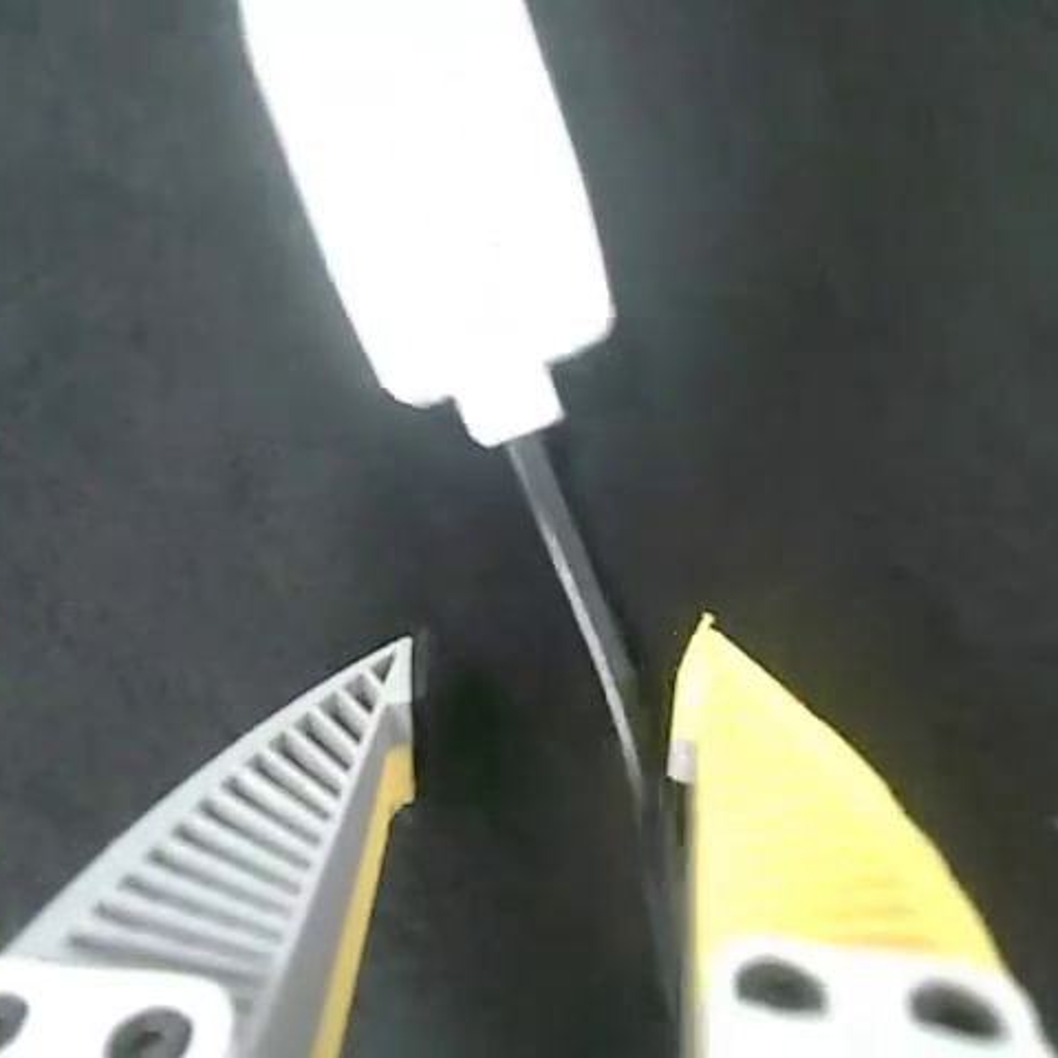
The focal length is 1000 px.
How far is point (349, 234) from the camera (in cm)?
12.6
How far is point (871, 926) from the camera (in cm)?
8.2
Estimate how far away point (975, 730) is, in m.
0.15
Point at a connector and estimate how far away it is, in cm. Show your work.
Position in the image: (435, 199)
Endpoints: (318, 239), (573, 154)
Apparent span = √((573 - 318)² + (239 - 154)²) = 269 px
Actual span ≈ 3.4 cm
Distance from the camera = focal length × actual span / apparent span = 1000 × 3.4 / 269 = 12.6 cm
